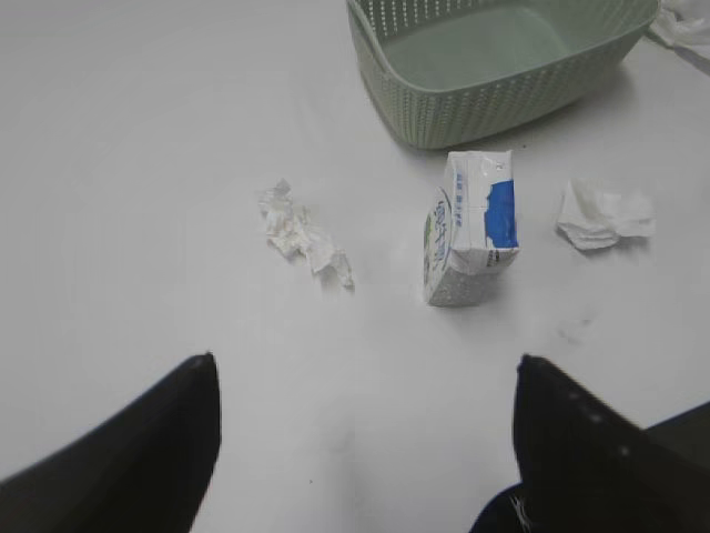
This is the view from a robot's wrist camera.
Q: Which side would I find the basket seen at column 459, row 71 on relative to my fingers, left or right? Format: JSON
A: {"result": "right"}
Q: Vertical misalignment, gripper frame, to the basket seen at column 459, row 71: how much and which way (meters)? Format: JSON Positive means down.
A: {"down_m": -0.051}
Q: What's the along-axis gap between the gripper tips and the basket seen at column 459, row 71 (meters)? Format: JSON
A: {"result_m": 0.396}
